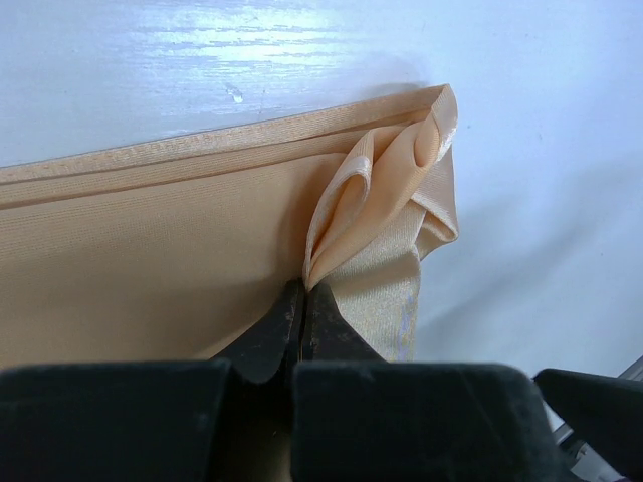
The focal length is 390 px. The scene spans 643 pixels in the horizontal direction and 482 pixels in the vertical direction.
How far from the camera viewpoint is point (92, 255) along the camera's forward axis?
108mm

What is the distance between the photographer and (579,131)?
23.1 cm

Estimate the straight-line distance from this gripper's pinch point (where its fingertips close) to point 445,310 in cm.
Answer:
10.7

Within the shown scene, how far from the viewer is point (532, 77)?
0.188 meters

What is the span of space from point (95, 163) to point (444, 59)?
129mm

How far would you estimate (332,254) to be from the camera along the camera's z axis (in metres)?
0.143

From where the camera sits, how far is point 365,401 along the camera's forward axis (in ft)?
0.104

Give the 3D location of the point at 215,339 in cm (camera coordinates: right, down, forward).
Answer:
(-4.0, 3.4, 14.3)

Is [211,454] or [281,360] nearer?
[211,454]

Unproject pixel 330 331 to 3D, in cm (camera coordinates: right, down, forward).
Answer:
(0.1, 2.0, 9.4)

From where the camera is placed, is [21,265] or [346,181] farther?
[346,181]

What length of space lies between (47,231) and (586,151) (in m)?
0.283

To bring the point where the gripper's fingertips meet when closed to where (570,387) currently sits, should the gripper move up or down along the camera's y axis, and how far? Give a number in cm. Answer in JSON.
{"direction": "down", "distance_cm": 5.1}

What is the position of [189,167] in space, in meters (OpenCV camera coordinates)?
(-0.039, -0.023, 0.114)

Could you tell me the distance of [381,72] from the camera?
5.45 inches

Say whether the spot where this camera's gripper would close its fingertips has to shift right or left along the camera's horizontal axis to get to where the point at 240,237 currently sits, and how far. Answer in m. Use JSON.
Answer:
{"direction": "left", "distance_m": 0.022}

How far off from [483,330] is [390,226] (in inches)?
5.71

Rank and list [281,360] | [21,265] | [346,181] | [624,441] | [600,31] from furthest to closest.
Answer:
1. [600,31]
2. [624,441]
3. [346,181]
4. [21,265]
5. [281,360]

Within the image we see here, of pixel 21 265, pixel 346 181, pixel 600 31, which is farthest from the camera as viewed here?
pixel 600 31

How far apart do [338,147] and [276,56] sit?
0.037 m

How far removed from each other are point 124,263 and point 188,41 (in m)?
0.064

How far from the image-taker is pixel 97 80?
0.095 m

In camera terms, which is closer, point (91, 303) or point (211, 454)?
point (211, 454)

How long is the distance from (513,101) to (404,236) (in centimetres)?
9.0

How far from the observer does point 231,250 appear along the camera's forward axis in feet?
0.431

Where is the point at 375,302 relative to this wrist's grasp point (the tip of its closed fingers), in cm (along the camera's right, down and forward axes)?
(2.8, 0.8, 2.3)

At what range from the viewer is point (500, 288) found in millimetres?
251
